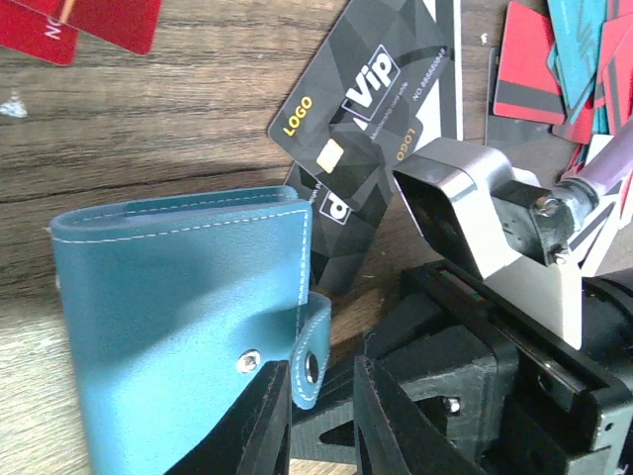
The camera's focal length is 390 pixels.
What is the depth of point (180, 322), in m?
0.107
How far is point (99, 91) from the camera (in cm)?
10.0
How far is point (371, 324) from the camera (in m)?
0.192
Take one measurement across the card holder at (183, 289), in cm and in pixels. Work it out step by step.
Real size: about 8.2 cm
Edge pixels: (71, 350), (329, 305)
Apparent size = sqrt((329 - 71)^2 + (350 - 305)^2) = 262 px
